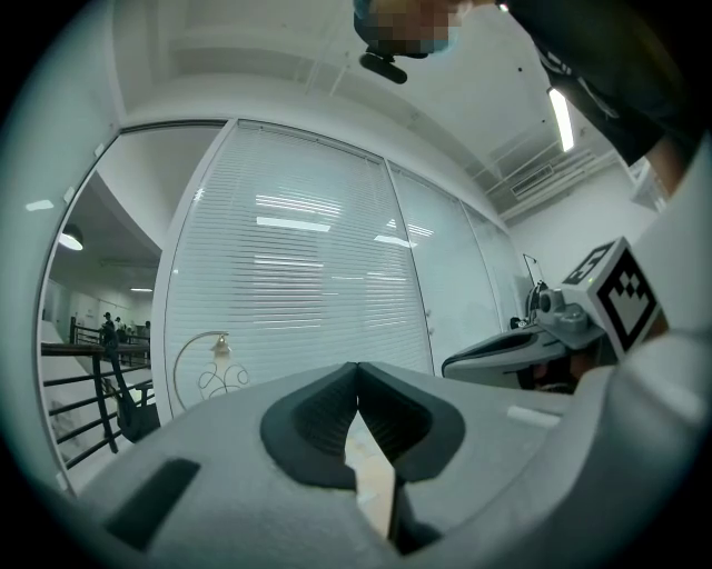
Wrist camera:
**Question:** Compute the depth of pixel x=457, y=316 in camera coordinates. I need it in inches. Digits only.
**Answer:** 38.3

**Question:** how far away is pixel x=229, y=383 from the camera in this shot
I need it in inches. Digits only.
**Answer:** 11.1

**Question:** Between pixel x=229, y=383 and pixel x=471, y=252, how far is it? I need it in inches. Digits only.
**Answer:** 69.5

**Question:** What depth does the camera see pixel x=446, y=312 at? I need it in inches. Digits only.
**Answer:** 36.6

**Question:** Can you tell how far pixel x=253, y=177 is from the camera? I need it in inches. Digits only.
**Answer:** 25.3

